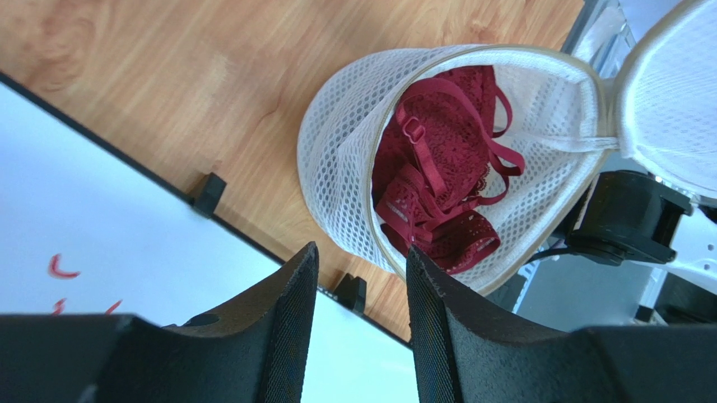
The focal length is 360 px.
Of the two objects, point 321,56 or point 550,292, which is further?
point 550,292

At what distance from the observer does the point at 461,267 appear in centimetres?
24.9

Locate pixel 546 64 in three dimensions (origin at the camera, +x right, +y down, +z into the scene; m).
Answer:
(0.098, -0.075, 0.193)

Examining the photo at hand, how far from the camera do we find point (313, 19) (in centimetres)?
27.5

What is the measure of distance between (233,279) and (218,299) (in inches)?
0.67

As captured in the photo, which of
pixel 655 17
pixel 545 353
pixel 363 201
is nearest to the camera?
pixel 545 353

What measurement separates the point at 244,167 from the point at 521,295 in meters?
0.40

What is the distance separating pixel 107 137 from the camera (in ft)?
0.72

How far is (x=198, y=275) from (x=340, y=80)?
6.24 inches

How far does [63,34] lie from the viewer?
20.1 centimetres

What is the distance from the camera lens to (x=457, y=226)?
9.76 inches

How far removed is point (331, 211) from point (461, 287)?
143 mm

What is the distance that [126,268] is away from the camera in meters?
0.18

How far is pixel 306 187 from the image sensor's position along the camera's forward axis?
0.27 meters

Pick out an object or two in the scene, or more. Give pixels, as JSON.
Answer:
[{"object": "dark red lace bra", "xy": [437, 167]}, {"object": "round white mesh laundry bag", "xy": [336, 159]}]

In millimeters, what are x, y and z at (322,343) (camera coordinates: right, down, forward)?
(-31, 105, 276)

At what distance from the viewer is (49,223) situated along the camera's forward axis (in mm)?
166

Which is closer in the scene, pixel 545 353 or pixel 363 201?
pixel 545 353
